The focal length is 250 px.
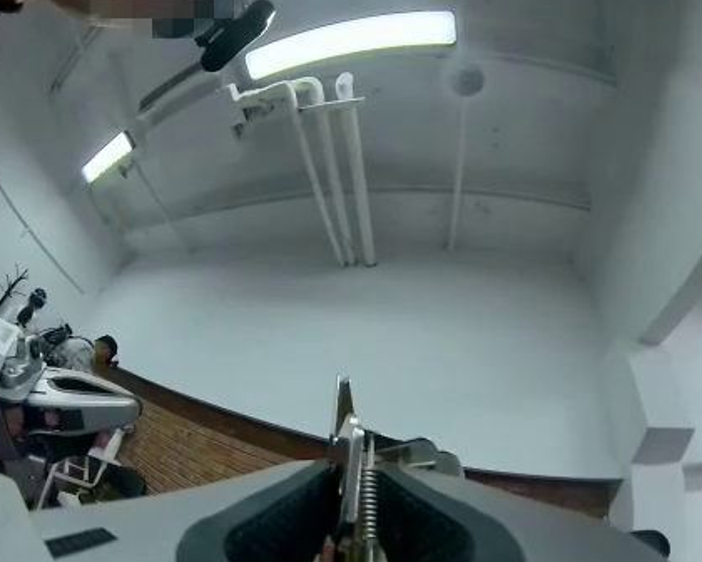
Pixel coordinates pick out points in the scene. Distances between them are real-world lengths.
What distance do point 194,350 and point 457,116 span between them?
8.333 feet

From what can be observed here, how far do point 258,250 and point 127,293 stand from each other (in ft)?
6.393

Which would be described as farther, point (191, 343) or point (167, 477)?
point (191, 343)

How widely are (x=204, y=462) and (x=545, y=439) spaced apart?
6.264 ft

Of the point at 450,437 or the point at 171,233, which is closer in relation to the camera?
the point at 450,437

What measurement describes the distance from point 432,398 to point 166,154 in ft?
9.070

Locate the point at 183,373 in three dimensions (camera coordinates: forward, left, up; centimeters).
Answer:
(154.4, 122.7, -61.8)

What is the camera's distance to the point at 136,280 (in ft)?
9.480

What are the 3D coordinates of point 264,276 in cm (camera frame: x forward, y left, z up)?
(220.3, 75.9, 5.3)

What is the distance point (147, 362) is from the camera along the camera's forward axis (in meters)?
1.707

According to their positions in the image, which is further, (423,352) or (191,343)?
(191,343)

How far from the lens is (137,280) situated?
2.875 meters

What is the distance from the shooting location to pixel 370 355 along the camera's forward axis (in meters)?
1.410

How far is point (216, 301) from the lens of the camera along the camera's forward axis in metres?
2.087

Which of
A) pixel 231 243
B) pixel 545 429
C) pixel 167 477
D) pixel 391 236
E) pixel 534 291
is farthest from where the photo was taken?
pixel 231 243

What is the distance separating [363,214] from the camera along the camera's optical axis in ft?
5.933

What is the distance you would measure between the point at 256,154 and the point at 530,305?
2.474 metres

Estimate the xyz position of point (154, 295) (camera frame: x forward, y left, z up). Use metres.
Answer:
(2.461, 2.206, -0.063)

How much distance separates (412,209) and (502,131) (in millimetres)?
886

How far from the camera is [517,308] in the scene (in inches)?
58.53

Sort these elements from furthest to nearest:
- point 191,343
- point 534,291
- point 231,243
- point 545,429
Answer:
point 231,243 > point 191,343 > point 534,291 > point 545,429

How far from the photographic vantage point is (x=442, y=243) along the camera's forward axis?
6.871 feet

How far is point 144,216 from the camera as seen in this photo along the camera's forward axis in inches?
115.79
